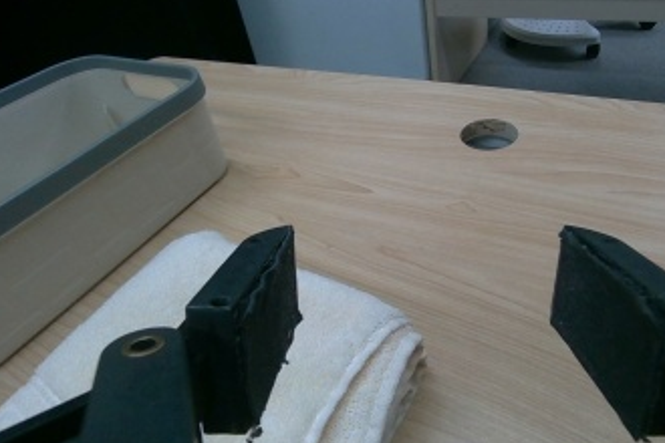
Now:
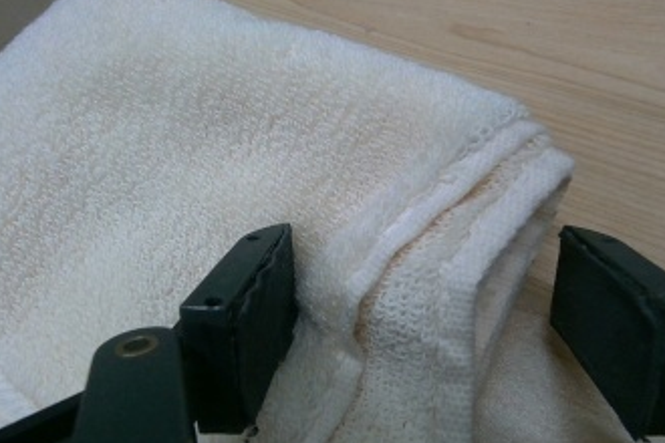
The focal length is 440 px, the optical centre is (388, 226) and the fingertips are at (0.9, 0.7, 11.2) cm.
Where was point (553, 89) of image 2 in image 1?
[431, 290]
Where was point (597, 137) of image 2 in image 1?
[454, 320]
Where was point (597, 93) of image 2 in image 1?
[455, 293]
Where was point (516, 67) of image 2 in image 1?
[413, 275]
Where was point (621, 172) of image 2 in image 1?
[463, 339]
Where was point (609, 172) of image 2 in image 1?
[457, 339]
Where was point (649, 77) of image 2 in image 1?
[483, 284]
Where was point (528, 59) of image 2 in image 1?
[420, 270]
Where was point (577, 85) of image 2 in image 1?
[445, 288]
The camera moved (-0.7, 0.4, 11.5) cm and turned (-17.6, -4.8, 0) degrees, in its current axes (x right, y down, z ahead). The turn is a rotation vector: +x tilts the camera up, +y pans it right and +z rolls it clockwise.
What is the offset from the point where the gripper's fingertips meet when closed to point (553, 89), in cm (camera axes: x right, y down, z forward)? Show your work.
Match in image 1: (431, 290)
Lens distortion: small
Without the rotation = (431, 290) rotated by (17.6, 4.8, 0) degrees = (469, 154)
Disparity in x = 469 - 553 = -84 px
Pixels from centre = 469 - 388 = 81 px
Depth = (focal length * move right - pixels from centre * move ahead) / disparity = (440 * (-0.7) - 81 * 11.5) / (-84) = (-308 - 931.5) / (-84) = -1239.5 / (-84) = 14.8 cm
Right of the camera = (x - centre x) * depth / focal length = (553 - 388) * 14.8 / 440 = 5.5 cm
Down from the camera = (y - centre y) * depth / focal length = (89 - 226) * 14.8 / 440 = -4.6 cm
From the fingertips = (right, down, depth) - fingertips = (5.5, -4.6, 14.8) - (0.9, 0.7, 11.2) = (4.6, -5.3, 3.6) cm
If I closed now, would that point be between the fingertips? no
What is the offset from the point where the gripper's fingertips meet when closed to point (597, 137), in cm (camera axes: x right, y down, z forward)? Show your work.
Match in image 1: (454, 320)
Lens distortion: small
Without the rotation = (454, 320) rotated by (17.6, 4.8, 0) degrees = (491, 184)
Disparity in x = 491 - 597 = -106 px
Pixels from centre = 491 - 388 = 103 px
Depth = (focal length * move right - pixels from centre * move ahead) / disparity = (440 * (-0.7) - 103 * 11.5) / (-106) = (-308 - 1184.5) / (-106) = -1492.5 / (-106) = 14.1 cm
Right of the camera = (x - centre x) * depth / focal length = (597 - 388) * 14.1 / 440 = 6.7 cm
Down from the camera = (y - centre y) * depth / focal length = (137 - 226) * 14.1 / 440 = -2.9 cm
From the fingertips = (right, down, depth) - fingertips = (6.7, -2.9, 14.1) - (0.9, 0.7, 11.2) = (5.8, -3.6, 2.9) cm
If I closed now, would that point be between the fingertips? no
